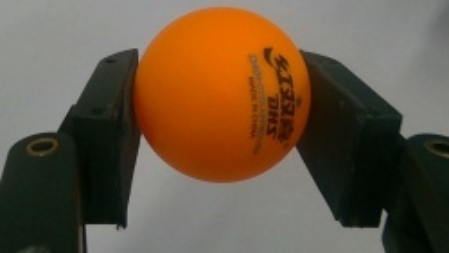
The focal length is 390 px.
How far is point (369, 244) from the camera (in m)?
0.227
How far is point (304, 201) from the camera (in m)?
0.228
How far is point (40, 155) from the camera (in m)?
0.070
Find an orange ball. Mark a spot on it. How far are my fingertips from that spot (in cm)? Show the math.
Where the fingertips would meet: pixel (210, 84), depth ~ 11.2 cm
Orange ball: pixel (221, 87), depth ~ 8.2 cm
Ahead = object depth - fingertip depth = 8.2 - 11.2 = -3.0 cm
Right of the fingertips ~ 0.0 cm
Down from the fingertips ~ 0.0 cm
Distance = sqrt(ahead**2 + right**2 + down**2) = sqrt((-3.0)**2 + 0.0**2 + 0.0**2) = 3.0 cm
